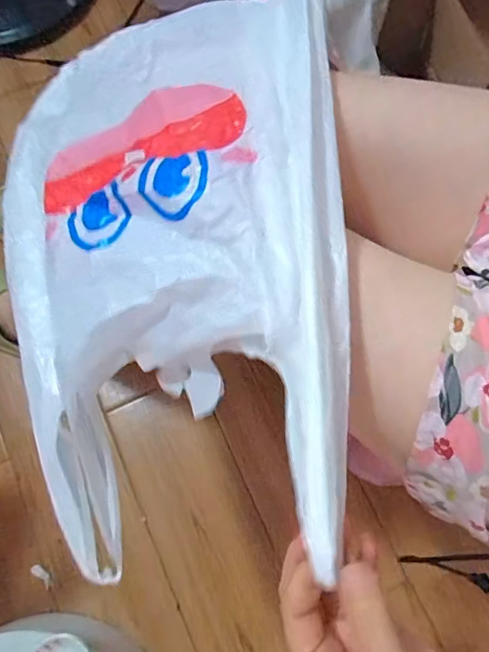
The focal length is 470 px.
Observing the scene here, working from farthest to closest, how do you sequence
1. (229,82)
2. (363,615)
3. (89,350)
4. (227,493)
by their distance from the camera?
(227,493) → (229,82) → (89,350) → (363,615)

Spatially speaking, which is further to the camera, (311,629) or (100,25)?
(100,25)

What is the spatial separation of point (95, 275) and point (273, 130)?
0.513 ft

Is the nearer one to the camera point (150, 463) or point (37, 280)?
point (37, 280)

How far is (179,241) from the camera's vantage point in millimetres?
313

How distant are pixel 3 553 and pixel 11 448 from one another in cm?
14.6

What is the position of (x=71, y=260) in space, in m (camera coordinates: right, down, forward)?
(-0.124, -0.046, 0.349)

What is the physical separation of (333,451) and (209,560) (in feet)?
1.58

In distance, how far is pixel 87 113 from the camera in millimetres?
418

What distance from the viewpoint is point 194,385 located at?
1.062 ft

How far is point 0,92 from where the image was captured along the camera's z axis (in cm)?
94.3

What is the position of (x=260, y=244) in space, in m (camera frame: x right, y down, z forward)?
(0.010, -0.048, 0.284)

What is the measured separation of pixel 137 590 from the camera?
629 millimetres

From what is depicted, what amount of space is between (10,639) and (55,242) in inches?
19.49

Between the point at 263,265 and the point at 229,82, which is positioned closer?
the point at 263,265

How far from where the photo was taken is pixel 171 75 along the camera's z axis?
381mm

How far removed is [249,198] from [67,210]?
15.4 centimetres

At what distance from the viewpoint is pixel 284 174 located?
0.32 m

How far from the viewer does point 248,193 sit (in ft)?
0.99

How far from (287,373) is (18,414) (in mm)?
603

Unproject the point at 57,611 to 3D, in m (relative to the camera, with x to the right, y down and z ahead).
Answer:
(-0.253, 0.388, 0.629)

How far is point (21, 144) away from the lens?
45.6 cm

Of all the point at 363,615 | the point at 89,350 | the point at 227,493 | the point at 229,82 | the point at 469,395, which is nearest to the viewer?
the point at 363,615
